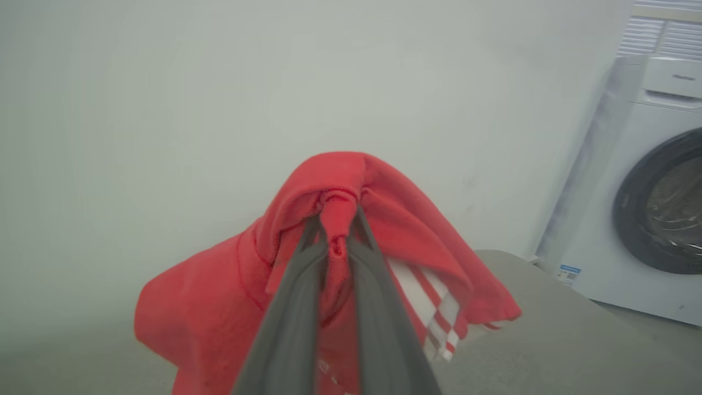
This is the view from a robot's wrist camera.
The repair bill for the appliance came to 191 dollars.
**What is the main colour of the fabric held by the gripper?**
Red

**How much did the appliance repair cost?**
The repair cost 191 dollars.

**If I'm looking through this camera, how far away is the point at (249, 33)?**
16.5 inches

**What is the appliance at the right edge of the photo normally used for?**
Washing clothes

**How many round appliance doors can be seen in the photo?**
There is one round appliance door.

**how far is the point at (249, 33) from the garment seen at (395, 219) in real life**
16.9 inches

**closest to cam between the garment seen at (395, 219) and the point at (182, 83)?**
the garment seen at (395, 219)

